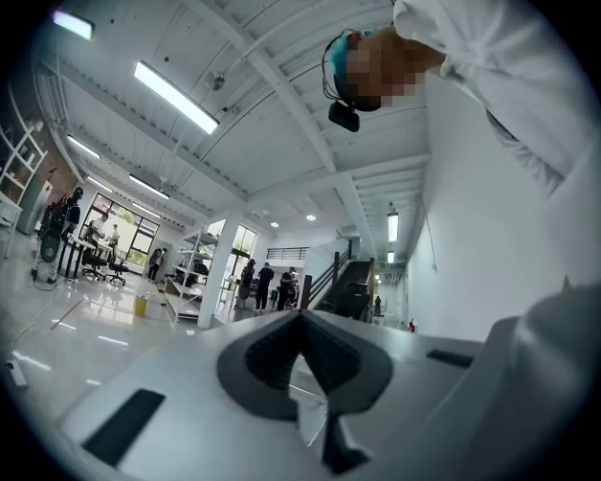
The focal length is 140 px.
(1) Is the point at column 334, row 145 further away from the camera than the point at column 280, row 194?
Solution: nope
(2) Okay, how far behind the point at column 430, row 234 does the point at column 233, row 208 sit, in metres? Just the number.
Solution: 1.35
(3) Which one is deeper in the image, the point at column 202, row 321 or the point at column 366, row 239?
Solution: point at column 366, row 239
